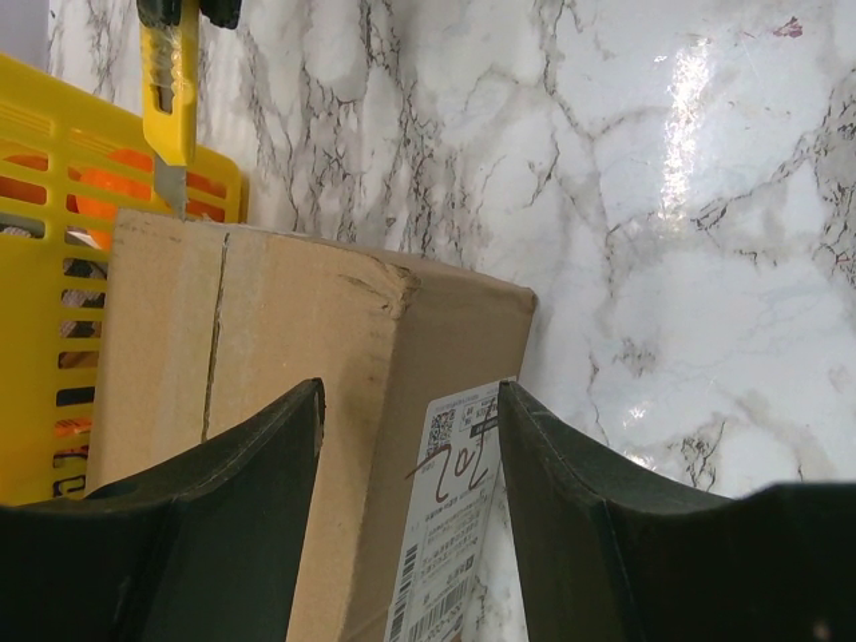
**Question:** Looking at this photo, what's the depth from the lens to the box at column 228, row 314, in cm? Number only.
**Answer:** 18.8

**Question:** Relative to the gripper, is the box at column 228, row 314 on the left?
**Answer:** yep

